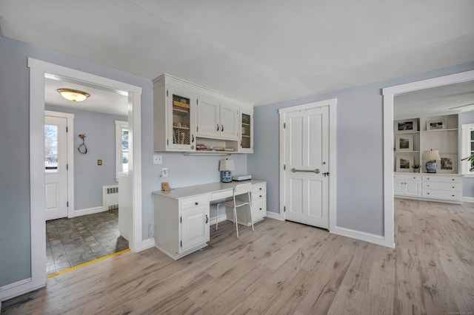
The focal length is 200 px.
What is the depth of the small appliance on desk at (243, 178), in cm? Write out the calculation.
Endpoints: (232, 178), (251, 177)
True size: about 38.6 cm
Size in pixels = sqrt((251 - 232)^2 + (178 - 177)^2) = 19 px
Distance from the camera = focal length * true size / size in pixels = 200 * 38.6 / 19 = 406.3 cm
